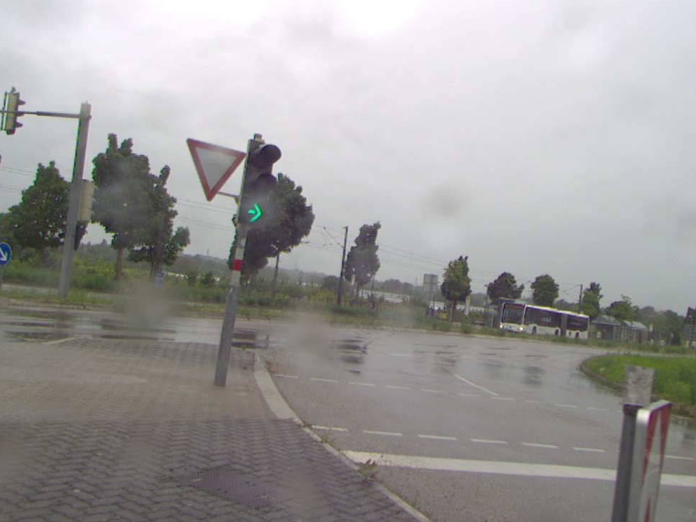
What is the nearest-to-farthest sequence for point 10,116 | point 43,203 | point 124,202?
point 10,116
point 124,202
point 43,203

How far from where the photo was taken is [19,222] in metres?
55.1

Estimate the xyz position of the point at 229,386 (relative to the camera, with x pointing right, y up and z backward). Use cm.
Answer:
(-164, -169, -987)

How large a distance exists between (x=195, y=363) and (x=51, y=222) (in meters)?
49.6

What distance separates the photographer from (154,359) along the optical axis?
37.6 feet

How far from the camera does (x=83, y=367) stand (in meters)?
9.84

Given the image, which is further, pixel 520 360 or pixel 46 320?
pixel 520 360

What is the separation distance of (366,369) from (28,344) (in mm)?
6581

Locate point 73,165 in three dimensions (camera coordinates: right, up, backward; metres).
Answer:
(-7.85, 2.62, -20.61)

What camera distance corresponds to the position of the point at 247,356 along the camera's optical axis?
1294 centimetres

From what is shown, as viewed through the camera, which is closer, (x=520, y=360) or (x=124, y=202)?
(x=520, y=360)

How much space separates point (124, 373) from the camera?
9.58 m

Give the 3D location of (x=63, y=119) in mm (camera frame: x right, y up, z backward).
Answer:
(-8446, 4049, -21444)

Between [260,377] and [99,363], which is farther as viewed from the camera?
[260,377]

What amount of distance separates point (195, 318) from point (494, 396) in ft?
40.0

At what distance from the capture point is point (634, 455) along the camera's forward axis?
8.96 metres

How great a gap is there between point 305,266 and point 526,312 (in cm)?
5980

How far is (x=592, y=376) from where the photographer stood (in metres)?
21.7

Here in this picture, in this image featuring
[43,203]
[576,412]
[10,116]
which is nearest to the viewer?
[576,412]

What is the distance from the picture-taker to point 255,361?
12.3 m

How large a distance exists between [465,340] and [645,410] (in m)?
14.9

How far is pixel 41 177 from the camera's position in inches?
2236

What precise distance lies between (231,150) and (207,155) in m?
0.35
